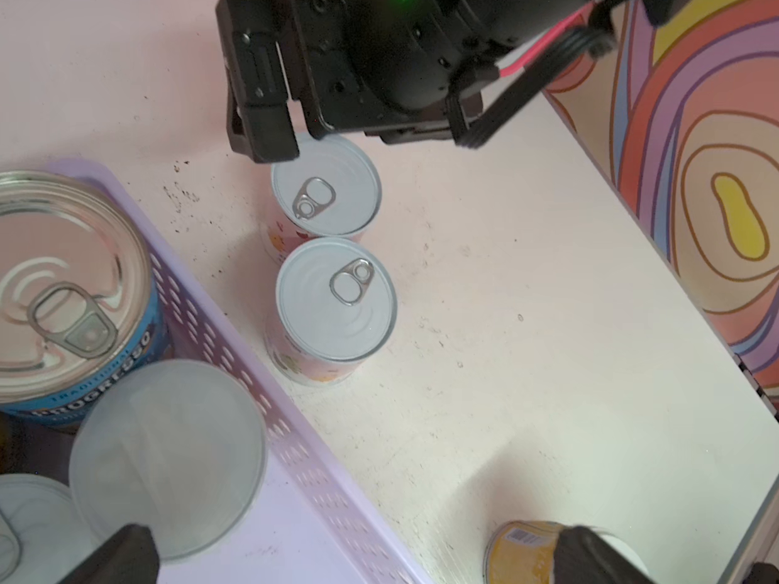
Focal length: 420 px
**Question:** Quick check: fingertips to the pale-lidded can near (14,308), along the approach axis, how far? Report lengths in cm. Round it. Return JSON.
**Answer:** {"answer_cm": 7}

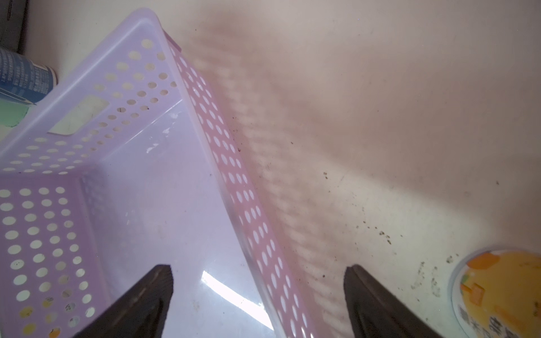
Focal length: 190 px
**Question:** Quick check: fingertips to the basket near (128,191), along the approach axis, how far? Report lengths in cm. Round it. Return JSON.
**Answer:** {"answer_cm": 14}

